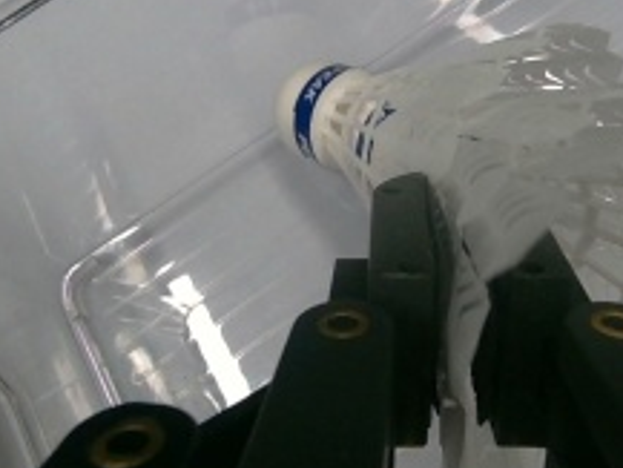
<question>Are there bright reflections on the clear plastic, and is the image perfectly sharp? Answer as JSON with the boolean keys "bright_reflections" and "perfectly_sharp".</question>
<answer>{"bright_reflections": true, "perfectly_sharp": false}</answer>
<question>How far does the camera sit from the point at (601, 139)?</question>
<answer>0.138 metres</answer>
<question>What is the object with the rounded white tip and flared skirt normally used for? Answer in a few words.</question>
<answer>playing badminton</answer>
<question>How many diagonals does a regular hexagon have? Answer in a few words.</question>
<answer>nine diagonals</answer>
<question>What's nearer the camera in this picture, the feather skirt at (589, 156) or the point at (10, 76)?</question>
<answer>The feather skirt at (589, 156)</answer>
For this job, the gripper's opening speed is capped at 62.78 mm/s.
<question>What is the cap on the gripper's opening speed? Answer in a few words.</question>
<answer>62.78 mm/s</answer>
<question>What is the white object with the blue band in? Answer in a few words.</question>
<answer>a clear plastic container</answer>
